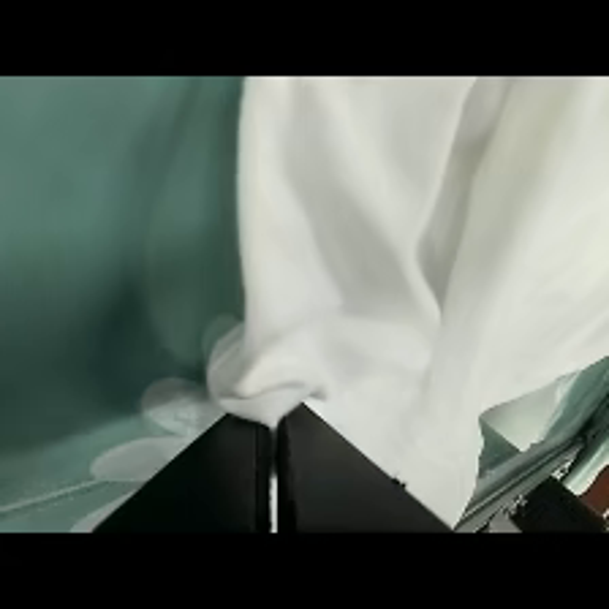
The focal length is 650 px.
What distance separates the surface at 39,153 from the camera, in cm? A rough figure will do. 9 cm.
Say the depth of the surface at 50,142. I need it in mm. 92 mm.
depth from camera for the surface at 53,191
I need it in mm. 96 mm.
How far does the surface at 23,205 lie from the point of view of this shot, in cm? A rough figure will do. 9 cm.
